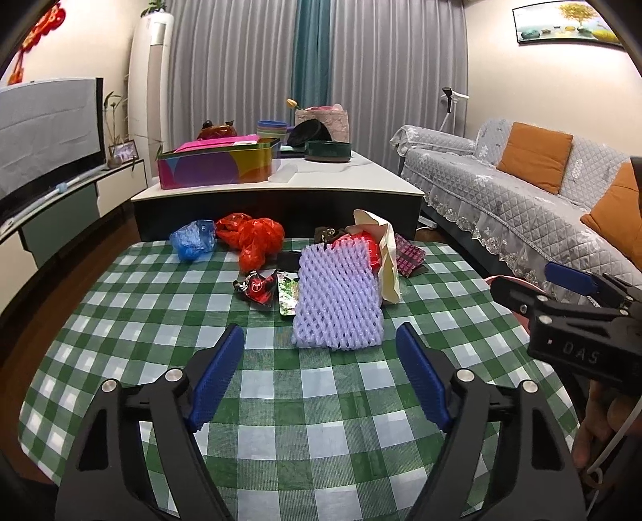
Which sits closer to the camera, the surface at <311, 167> or the surface at <149, 358>, in this frame?
It's the surface at <149, 358>.
How far off is the surface at <362, 306> from whoever took this picture, in centimeters? A rough figure will do.
Roughly 27 cm.
the surface at <526, 264> or the surface at <389, 303> nearer to camera
The surface at <389, 303>, by the look of it.
